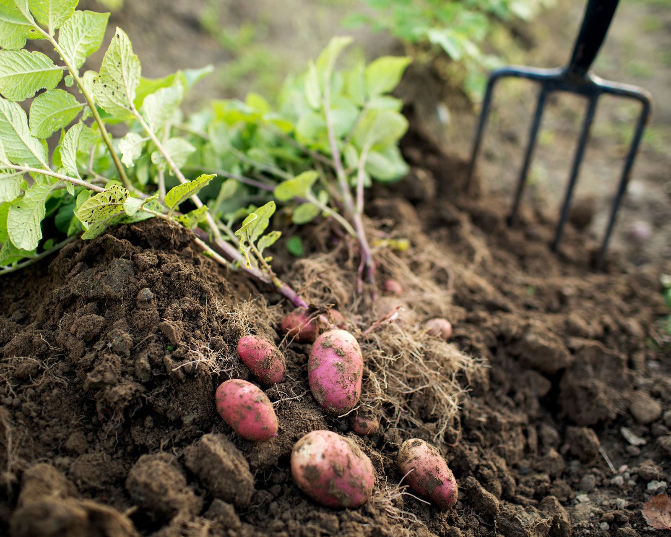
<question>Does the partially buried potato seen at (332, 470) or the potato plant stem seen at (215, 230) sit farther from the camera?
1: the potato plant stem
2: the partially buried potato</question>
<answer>1: the potato plant stem</answer>
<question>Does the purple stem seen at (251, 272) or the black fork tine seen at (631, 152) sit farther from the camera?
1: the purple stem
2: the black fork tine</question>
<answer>2: the black fork tine</answer>
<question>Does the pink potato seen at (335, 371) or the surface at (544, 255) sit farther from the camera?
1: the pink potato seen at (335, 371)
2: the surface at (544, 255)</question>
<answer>2: the surface at (544, 255)</answer>
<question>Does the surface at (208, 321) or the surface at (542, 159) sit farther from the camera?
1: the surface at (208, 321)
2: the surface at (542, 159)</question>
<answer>2: the surface at (542, 159)</answer>
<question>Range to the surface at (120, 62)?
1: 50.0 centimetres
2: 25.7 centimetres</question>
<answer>1: 50.0 centimetres</answer>
